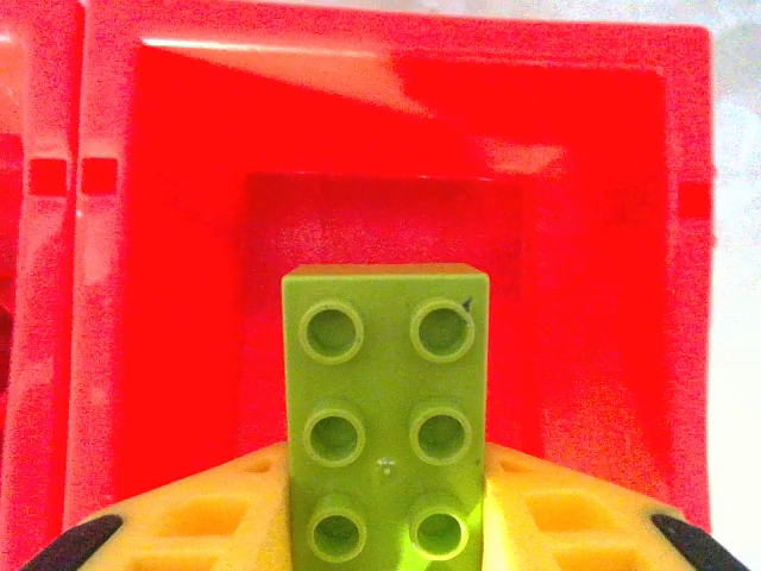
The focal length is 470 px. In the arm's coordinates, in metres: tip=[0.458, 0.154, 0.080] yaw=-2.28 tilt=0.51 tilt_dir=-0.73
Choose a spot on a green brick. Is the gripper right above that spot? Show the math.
Green brick: at (382, 394)
Where the gripper would land: (383, 467)
Offset right in the image ≈ -0.001 m
Offset up in the image ≈ 0.018 m
Image right, in the arm's axes = (cos(yaw), sin(yaw)) = (cos(-2.28), sin(-2.28)) = (-0.651, -0.759)
Image up, in the arm's axes = (-sin(yaw), cos(yaw)) = (0.759, -0.651)
Move = offset right × image right + offset up × image up = -0.001 × (-0.651, -0.759) + 0.018 × (0.759, -0.651) = (0.014, -0.011) m
New position = tip + move = (0.458, 0.154) + (0.014, -0.011) = (0.472, 0.143) m
Distance to move = √(0.014² + (-0.011)²) = 0.018 m
Lined up (within 0.02 m)? 0.018 < 0.02, so yes
